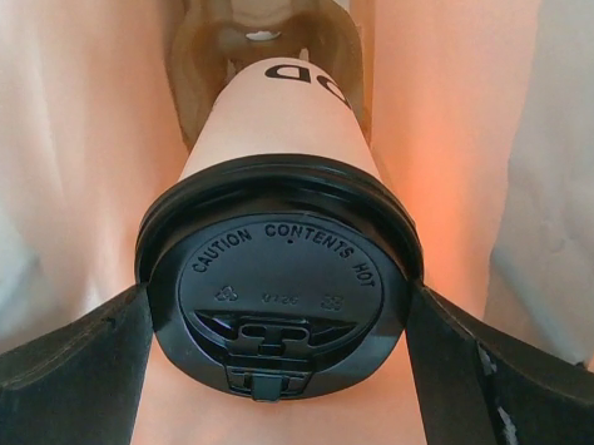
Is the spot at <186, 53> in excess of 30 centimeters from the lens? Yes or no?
no
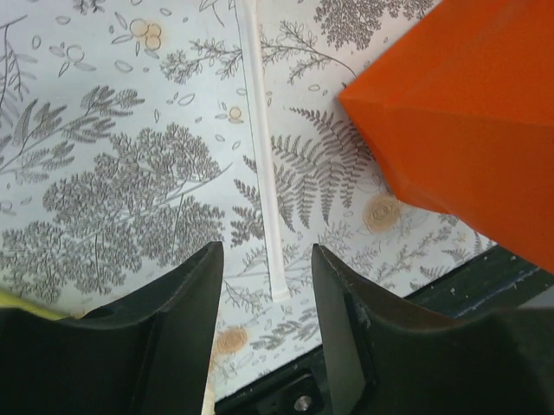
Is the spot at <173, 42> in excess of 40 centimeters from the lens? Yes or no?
no
